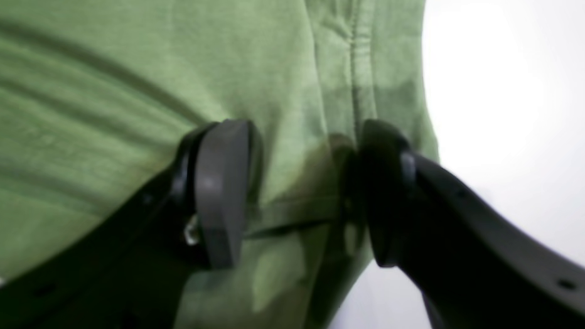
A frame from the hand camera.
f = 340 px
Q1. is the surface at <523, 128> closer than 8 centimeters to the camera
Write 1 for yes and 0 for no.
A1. 0

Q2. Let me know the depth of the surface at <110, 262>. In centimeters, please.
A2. The depth is 6.2 centimeters.

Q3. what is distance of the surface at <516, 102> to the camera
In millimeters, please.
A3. That's 115 millimeters.

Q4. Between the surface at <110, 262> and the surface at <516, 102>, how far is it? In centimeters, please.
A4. That's roughly 12.7 centimeters.

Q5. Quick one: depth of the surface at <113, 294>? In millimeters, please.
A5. Approximately 62 millimeters.

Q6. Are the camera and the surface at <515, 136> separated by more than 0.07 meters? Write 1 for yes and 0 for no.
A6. 1

